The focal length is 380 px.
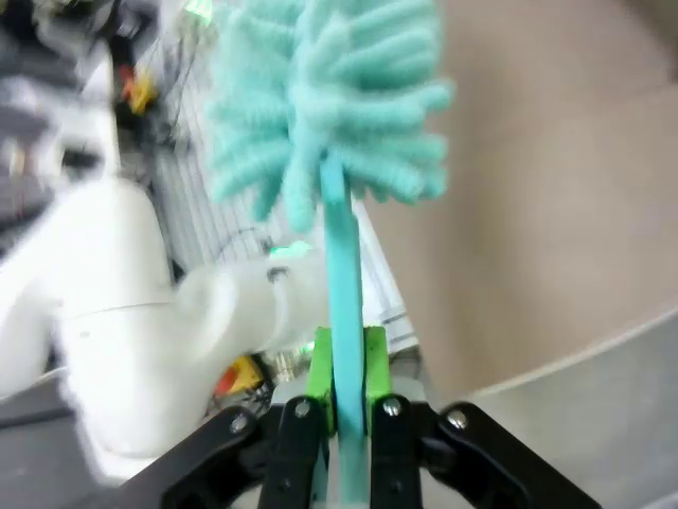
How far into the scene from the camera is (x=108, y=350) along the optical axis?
257 mm

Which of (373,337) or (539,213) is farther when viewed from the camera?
(539,213)

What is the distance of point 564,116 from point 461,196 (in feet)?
0.448

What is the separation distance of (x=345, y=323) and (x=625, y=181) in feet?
1.071

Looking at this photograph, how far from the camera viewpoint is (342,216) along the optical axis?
0.112m

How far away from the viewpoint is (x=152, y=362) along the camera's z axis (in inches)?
10.80

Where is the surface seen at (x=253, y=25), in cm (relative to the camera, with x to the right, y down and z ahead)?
(-2.6, -7.2, 9.9)

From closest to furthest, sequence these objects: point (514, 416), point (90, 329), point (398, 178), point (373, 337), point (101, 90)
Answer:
point (398, 178)
point (373, 337)
point (90, 329)
point (101, 90)
point (514, 416)

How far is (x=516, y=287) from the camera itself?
13.19 inches

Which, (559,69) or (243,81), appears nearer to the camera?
(243,81)

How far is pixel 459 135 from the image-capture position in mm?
364

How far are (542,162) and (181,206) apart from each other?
70.8cm

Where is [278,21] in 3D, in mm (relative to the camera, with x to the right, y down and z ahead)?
(-19, -77, 104)

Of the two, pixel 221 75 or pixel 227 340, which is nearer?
pixel 221 75

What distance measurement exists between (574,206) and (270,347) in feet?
1.180

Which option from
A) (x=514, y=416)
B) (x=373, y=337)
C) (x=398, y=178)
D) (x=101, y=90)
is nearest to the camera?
(x=398, y=178)

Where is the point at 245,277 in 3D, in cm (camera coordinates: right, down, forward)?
(-10.1, 1.6, 40.3)

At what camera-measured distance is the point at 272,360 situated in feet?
1.861

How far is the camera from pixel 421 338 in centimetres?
38.2

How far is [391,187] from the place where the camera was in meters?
0.112

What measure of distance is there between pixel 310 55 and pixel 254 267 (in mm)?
349

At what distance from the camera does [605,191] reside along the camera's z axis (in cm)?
29.1

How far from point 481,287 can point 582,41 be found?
0.286 metres
